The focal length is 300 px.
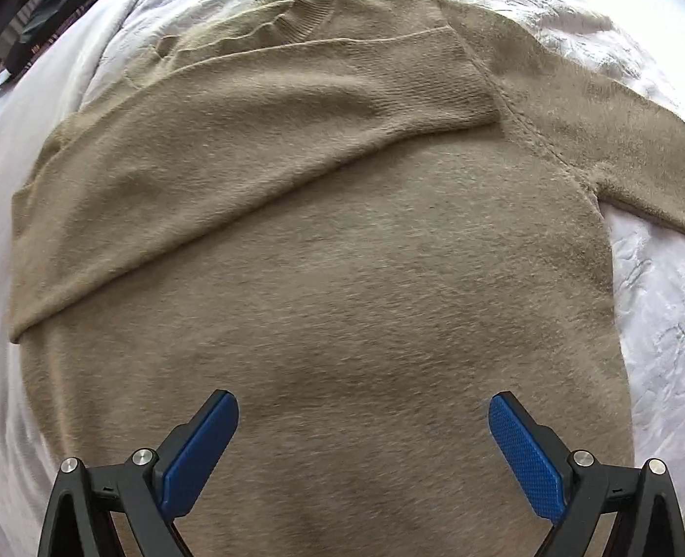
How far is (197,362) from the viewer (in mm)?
137

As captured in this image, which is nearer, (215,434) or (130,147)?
(215,434)

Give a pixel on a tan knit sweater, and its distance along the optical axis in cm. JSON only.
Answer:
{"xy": [340, 275], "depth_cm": 14.0}

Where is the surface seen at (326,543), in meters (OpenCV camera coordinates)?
(-0.012, 0.142, 0.117)

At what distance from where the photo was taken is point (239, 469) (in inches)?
5.00

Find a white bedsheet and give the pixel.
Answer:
(673, 344)

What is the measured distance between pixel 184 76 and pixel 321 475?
254 mm

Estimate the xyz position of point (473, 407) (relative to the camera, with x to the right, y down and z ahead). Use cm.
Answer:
(6.4, 6.2, 12.8)

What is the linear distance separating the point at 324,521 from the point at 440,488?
0.063m

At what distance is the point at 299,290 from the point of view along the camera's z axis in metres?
0.140

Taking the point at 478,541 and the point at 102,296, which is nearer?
the point at 478,541

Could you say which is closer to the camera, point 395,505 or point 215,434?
point 215,434

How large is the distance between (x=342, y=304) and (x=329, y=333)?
1.4cm

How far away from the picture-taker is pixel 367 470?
4.92 inches

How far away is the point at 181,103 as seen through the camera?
0.493 feet

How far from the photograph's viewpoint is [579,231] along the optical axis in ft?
0.472

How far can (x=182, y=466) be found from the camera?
2.43 inches

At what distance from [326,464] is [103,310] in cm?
16.1

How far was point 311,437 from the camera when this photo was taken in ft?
0.423
